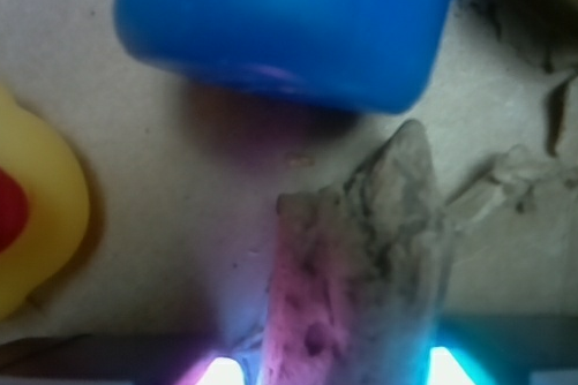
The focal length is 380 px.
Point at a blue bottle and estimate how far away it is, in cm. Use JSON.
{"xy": [331, 23], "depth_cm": 2.8}
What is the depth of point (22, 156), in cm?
4.9
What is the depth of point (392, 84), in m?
0.033
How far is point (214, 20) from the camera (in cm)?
2.7
